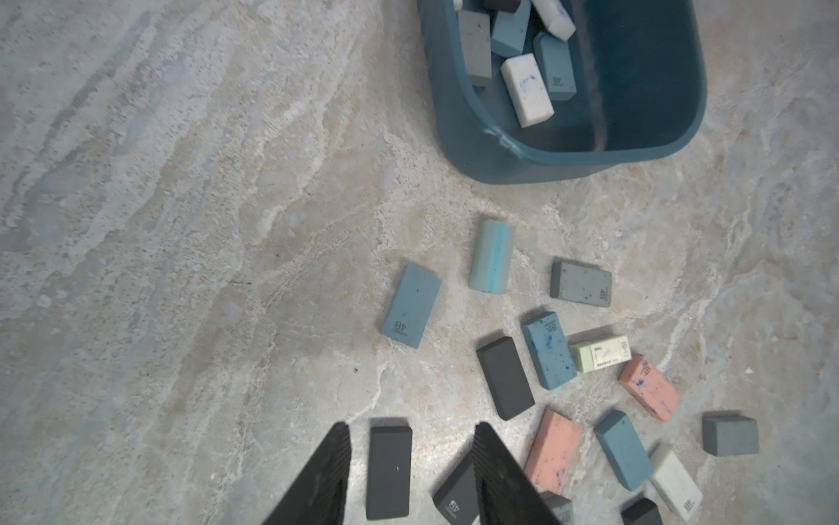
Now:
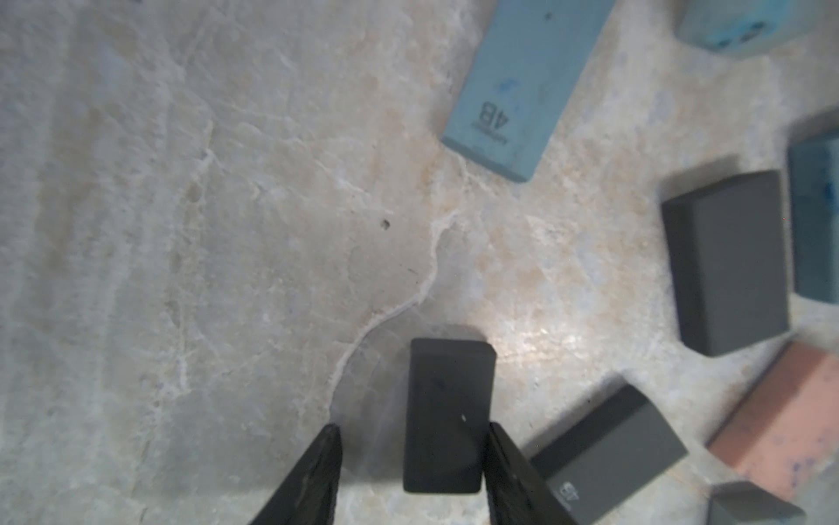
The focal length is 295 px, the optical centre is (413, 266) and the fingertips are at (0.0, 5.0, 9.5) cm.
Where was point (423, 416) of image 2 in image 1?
[376, 469]
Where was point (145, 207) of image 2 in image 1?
[235, 372]
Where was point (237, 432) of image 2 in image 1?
[267, 501]
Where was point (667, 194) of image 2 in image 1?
[477, 346]
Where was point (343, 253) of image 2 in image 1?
[335, 386]
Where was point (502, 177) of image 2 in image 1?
[407, 345]
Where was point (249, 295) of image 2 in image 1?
[284, 413]
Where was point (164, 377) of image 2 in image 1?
[228, 469]
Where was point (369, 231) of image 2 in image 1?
[348, 374]
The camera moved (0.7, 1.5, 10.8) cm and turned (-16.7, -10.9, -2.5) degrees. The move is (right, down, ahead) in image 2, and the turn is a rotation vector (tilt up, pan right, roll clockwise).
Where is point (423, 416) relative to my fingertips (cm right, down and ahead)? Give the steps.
In image 1: (376, 469)
Lens distortion: small, but non-square pixels can throw off triangulation
Depth: about 8.5 cm
Right of the camera: about 0.3 cm
Down from the camera: about 4.0 cm
Offset = (right, down, depth) - fingertips = (0.3, 4.0, 8.5) - (0.0, 5.0, 9.5) = (0.3, -1.0, -1.0) cm
Would the fingertips close on that exact spot? maybe
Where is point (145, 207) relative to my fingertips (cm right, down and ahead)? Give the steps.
In image 1: (235, 372)
Lens distortion: small
Without the rotation = (235, 372) rotated by (16.7, 10.9, 2.5) degrees = (309, 271)
Parallax in x = 309 - 145 = 164 px
Pixels from centre = 309 - 413 = -104 px
Depth = (focal length * move right - pixels from centre * move ahead) / parallax = (295 * 0.7 - (-104) * 10.8) / 164 = (206.5 - (-1123.2)) / 164 = 1329.7 / 164 = 8.1 cm
Right of the camera = (x - centre x) * depth / focal length = (145 - 413) * 8.1 / 295 = -7.4 cm
Down from the camera = (y - centre y) * depth / focal length = (207 - 266) * 8.1 / 295 = -1.6 cm
Offset = (right, down, depth) - fingertips = (-7.4, -1.6, 8.1) - (0.0, 5.0, 9.5) = (-7.4, -6.6, -1.4) cm
Would the fingertips close on that exact spot? no
